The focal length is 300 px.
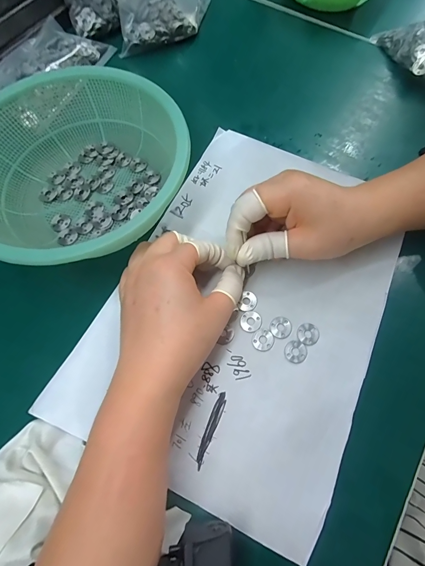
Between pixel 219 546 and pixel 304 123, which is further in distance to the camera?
pixel 304 123

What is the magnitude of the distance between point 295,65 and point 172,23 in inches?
6.14

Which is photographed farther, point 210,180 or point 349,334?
point 210,180

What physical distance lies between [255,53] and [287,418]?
1.311ft

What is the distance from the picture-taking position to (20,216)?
0.29 meters

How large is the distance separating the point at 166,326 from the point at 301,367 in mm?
109

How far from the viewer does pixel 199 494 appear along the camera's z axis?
0.699ft

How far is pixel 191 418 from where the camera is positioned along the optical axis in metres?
0.23

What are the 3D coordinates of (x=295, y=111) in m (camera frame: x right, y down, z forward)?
(0.092, -0.190, 0.318)

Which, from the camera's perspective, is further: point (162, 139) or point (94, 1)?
point (94, 1)

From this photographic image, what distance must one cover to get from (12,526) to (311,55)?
504 mm

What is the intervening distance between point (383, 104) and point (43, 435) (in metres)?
0.44

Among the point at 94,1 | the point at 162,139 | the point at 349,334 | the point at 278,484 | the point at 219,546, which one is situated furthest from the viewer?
the point at 94,1

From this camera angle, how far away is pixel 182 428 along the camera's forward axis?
8.93 inches

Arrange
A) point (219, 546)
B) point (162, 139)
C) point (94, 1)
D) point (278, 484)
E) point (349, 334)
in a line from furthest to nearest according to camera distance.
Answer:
point (94, 1), point (162, 139), point (349, 334), point (278, 484), point (219, 546)

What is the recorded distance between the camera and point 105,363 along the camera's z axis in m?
0.25

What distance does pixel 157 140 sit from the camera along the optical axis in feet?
0.97

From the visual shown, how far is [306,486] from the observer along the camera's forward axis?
0.20 metres

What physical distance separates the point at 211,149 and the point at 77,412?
0.842ft

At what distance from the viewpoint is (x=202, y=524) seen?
197 millimetres

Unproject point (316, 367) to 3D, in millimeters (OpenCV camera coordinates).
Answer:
(80, 63, 228)

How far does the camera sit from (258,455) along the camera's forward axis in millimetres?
214

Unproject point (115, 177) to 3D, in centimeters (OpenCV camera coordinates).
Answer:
(-9.5, -10.6, 30.7)
